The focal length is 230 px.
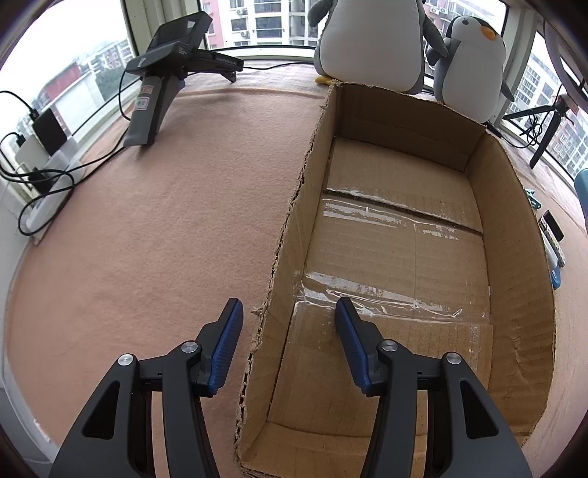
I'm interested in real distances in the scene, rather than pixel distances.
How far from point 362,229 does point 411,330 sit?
76mm

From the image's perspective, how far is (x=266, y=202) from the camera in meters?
0.167

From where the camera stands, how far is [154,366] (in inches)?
2.62

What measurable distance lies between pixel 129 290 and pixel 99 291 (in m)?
0.037

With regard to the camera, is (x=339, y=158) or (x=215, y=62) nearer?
(x=339, y=158)

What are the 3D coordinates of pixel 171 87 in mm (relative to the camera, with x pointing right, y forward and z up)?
(-153, 209, 205)

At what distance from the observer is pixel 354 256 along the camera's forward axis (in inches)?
5.56

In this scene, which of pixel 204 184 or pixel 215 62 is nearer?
pixel 204 184

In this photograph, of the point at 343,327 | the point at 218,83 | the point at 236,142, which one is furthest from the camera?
the point at 218,83

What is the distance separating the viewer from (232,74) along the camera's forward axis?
0.862 feet

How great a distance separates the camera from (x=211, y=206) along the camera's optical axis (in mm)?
167

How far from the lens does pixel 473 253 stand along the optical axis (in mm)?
140

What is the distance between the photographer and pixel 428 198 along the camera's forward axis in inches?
6.47

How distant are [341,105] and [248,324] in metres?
0.192

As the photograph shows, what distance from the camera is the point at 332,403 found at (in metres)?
0.100

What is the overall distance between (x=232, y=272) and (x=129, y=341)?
0.093 metres

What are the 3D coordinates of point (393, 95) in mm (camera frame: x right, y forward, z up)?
(90, 149, 130)
